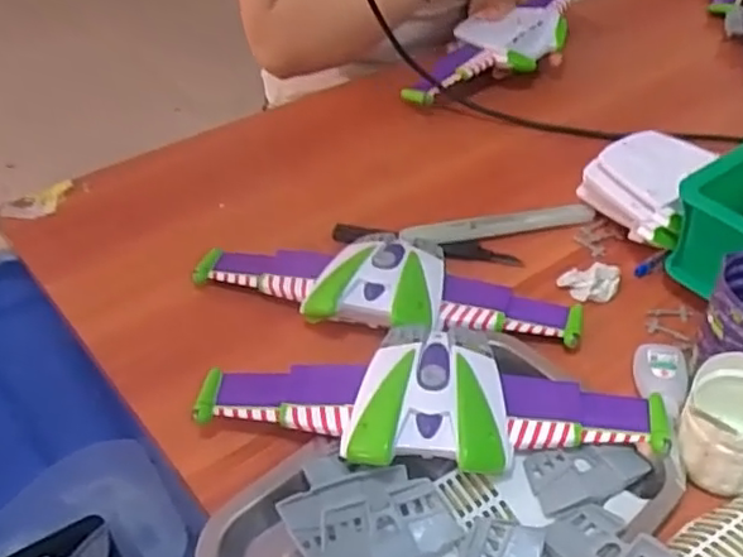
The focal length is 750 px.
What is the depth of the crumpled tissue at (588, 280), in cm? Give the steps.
Edge pixels: (556, 280), (620, 283)
Real span ≈ 5.0 cm
Apparent span = √((620 - 556)² + (283 - 280)²) = 64 px
Depth = focal length × real span / apparent span = 750 × 5.0 / 64 = 58.6 cm
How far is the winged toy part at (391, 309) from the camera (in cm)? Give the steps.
Edge pixels: (193, 269), (584, 312)
Real span ≈ 29.0 cm
Apparent span = √((584 - 193)² + (312 - 269)²) = 393 px
Depth = focal length × real span / apparent span = 750 × 29.0 / 393 = 55.3 cm
